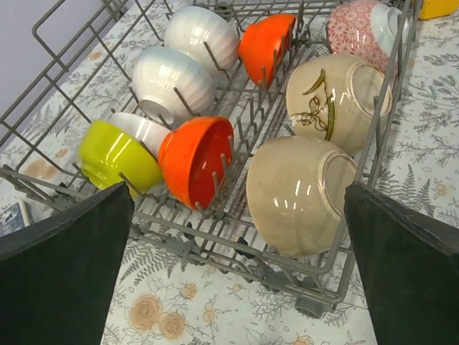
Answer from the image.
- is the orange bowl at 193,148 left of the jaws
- Yes
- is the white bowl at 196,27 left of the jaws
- Yes
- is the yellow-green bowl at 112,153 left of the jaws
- Yes
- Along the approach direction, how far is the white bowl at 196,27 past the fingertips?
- Only counting the approach direction, the white bowl at 196,27 is forward of the fingertip plane by 37.0 centimeters.
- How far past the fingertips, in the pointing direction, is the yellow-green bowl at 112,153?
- The remaining forward travel before the fingers are even with the yellow-green bowl at 112,153 is 17.8 centimeters.
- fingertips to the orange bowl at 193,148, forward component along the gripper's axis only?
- Projected onto the approach axis, the distance from the fingertips to the orange bowl at 193,148 comes to 16.3 centimeters.
